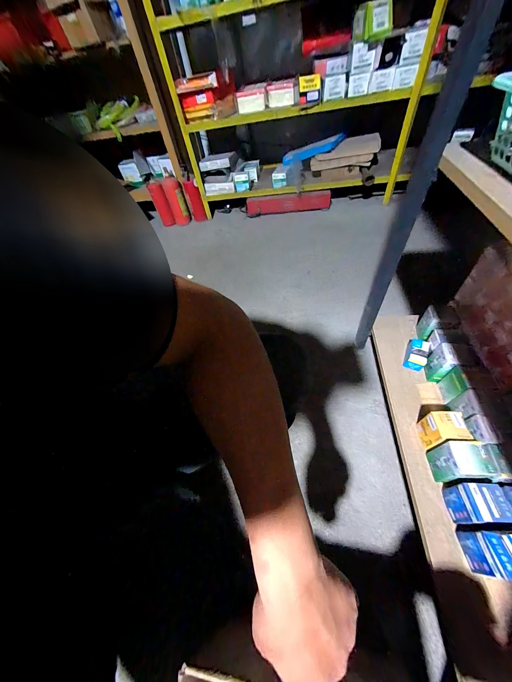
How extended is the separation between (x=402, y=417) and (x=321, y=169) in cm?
126.2

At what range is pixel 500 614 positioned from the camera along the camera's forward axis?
0.313m

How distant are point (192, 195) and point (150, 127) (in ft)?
1.199

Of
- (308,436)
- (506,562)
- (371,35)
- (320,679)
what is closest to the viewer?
(320,679)

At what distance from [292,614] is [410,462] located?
1.212 feet

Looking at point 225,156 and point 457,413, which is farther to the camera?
point 225,156

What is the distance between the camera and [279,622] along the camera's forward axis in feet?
0.566

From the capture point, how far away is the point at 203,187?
128.3cm

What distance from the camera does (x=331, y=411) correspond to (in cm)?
61.1

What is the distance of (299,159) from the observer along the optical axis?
119.7cm

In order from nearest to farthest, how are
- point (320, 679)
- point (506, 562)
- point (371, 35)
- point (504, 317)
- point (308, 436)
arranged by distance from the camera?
point (320, 679), point (506, 562), point (504, 317), point (308, 436), point (371, 35)

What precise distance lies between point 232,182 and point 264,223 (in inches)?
10.13

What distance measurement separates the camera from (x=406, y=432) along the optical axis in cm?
46.7

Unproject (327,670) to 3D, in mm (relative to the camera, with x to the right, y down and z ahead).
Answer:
(54, 247, 179)

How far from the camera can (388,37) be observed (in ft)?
2.783

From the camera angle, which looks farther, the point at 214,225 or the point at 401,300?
the point at 214,225

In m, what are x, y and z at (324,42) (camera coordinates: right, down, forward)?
(0.285, -1.238, 0.987)

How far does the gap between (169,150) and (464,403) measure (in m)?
1.613

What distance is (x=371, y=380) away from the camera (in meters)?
0.657

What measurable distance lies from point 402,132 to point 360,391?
120.9cm

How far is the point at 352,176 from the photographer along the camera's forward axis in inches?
49.11

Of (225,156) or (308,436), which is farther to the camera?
(225,156)

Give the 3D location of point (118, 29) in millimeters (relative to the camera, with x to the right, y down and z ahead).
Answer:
(-539, -1226, 937)
